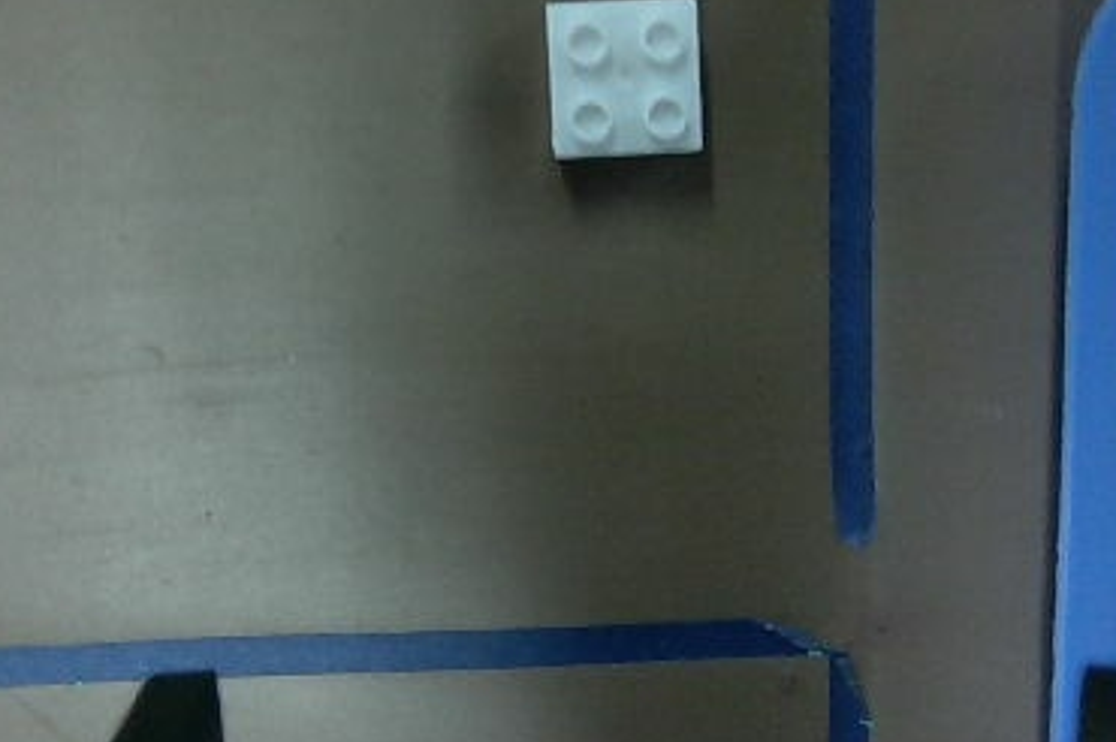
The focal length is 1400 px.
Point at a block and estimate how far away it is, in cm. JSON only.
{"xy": [622, 58], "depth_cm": 29.5}
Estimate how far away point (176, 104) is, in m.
0.302
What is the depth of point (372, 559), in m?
0.318
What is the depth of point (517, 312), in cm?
31.0
